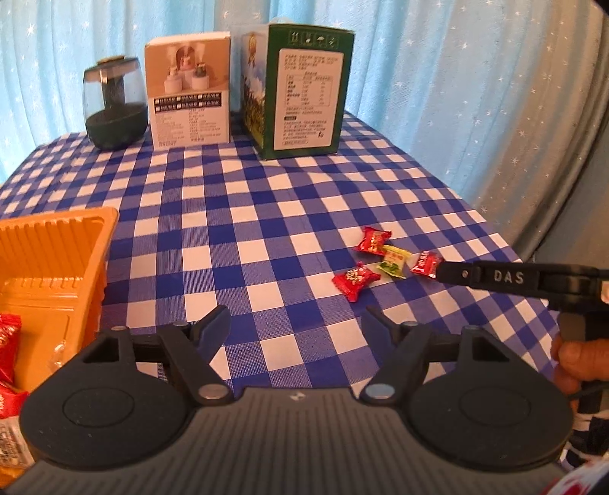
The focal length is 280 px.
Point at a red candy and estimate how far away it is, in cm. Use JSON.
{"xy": [349, 282], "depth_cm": 25.0}
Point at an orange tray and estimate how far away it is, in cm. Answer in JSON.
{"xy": [64, 262], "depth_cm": 20.9}
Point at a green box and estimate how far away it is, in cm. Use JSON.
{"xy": [295, 67], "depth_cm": 32.4}
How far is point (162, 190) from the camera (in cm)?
33.3
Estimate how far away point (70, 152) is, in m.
0.41
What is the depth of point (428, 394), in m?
0.05
